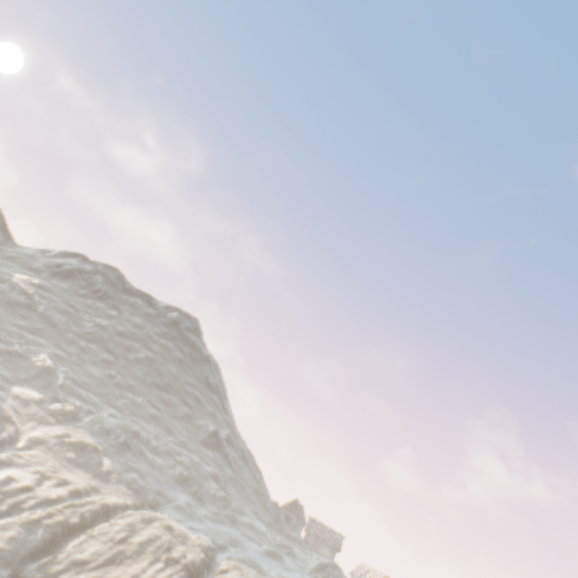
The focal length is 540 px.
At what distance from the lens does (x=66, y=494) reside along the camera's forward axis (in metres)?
48.9

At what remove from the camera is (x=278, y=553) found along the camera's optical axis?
71687mm

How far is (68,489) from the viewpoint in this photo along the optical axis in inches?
1955

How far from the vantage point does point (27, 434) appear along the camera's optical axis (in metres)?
55.6

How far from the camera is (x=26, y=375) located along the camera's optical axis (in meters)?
68.2

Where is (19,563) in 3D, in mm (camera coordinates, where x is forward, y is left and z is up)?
(38794, 18042, -17711)

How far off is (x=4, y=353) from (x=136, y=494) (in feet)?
86.7

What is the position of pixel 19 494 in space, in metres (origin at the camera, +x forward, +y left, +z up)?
(44.82, 21.26, -15.56)

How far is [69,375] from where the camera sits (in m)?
76.6

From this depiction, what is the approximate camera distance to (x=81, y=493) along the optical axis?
51.0 meters

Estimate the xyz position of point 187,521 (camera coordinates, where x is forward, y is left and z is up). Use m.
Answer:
(60.20, 10.67, -23.23)

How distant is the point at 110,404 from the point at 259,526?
2716cm

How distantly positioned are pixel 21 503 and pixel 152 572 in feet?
37.1

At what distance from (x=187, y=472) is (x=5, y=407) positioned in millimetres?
26979

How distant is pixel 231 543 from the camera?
63.2m

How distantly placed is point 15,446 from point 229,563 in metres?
22.5

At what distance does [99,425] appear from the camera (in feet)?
220
